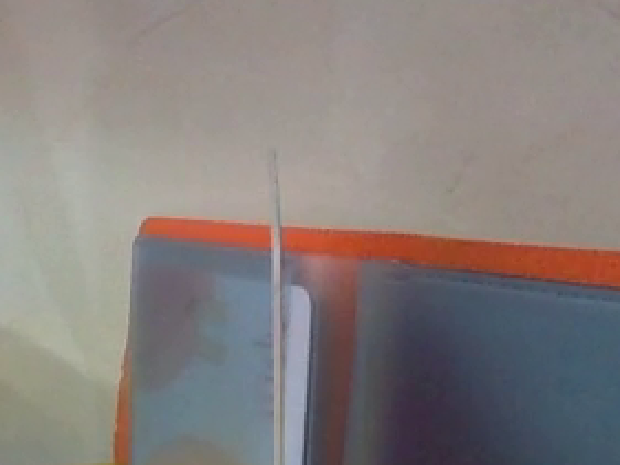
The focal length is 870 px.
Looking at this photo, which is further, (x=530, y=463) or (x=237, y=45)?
(x=237, y=45)

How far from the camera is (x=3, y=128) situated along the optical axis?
24.6 centimetres

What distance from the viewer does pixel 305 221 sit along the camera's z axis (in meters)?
0.159

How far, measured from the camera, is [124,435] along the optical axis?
0.633ft

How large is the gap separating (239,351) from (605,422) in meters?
0.071

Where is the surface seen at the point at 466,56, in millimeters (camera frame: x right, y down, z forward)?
(24, -27, 136)

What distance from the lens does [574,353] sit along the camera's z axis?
114 mm

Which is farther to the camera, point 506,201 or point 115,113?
point 115,113

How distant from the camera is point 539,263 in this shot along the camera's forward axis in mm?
125

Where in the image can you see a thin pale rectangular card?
(276,358)

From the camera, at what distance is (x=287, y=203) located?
0.162m

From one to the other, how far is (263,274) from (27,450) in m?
0.112

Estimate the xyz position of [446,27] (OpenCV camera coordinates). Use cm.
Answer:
(2.1, -3.2, 13.9)

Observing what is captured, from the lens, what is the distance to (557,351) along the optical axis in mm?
115

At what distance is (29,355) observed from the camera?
229 mm

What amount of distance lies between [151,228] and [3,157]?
7.8 cm

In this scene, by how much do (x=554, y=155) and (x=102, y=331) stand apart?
0.398 feet

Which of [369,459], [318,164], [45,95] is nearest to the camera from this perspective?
[369,459]
